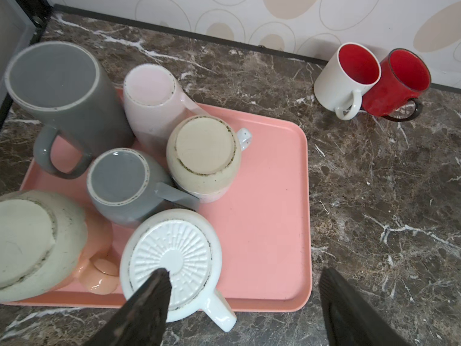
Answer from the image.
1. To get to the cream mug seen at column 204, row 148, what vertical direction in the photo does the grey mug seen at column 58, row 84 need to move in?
down
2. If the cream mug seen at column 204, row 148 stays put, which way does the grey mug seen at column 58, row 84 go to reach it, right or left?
right
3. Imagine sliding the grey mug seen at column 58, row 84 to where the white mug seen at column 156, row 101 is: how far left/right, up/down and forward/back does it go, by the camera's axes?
8.2cm to the right; 0.8cm down; 2.5cm forward
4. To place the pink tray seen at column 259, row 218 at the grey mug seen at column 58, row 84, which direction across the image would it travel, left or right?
left
